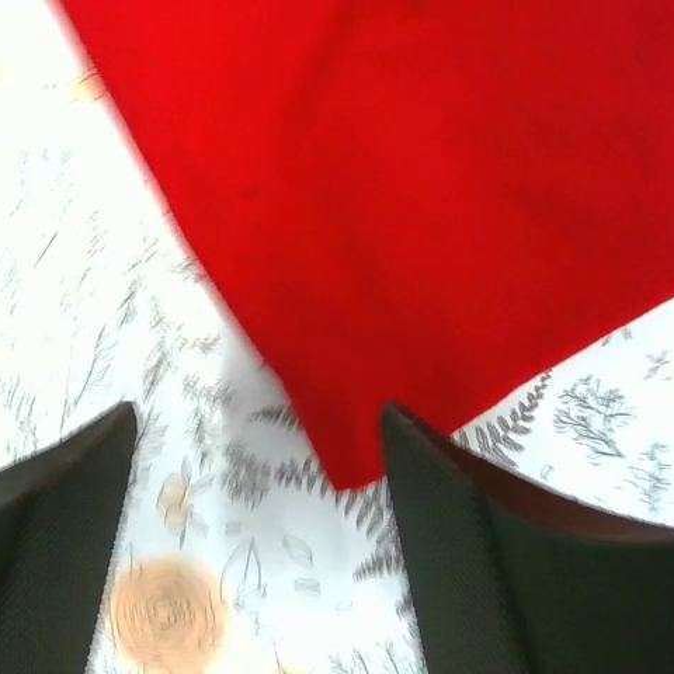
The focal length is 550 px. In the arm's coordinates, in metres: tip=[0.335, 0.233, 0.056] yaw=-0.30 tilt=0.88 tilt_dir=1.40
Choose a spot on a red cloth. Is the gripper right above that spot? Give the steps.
Red cloth: at (427, 195)
Spot straight below the gripper: (278, 396)
Error right in the picture: about 0.050 m
Error up in the picture: about 0.067 m
Picture right, in the arm's axes = (cos(yaw), sin(yaw)) = (cos(-0.30), sin(-0.30)) = (0.955, -0.296)
Picture up, in the arm's axes = (-sin(yaw), cos(yaw)) = (0.296, 0.955)
Move = error right * picture right + error up * picture up = 0.050 * (0.955, -0.296) + 0.067 * (0.296, 0.955) = (0.068, 0.049) m
Target = tip + move = (0.335, 0.233) + (0.068, 0.049) = (0.403, 0.282) m
Length of the move = sqrt(0.068^2 + 0.049^2) = 0.084 m
Lined up (within 0.02 m)? 0.084 >= 0.02, so no
